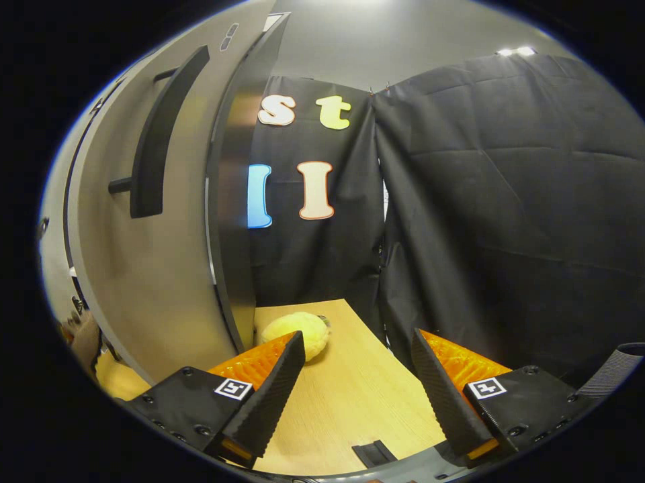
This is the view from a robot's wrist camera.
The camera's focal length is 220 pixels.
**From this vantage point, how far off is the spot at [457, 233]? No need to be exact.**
66 cm

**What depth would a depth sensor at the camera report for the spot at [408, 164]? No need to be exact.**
85 cm

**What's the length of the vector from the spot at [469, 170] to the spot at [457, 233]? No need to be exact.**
26 cm

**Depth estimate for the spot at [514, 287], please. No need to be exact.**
44 cm

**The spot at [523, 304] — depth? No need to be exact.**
40 cm

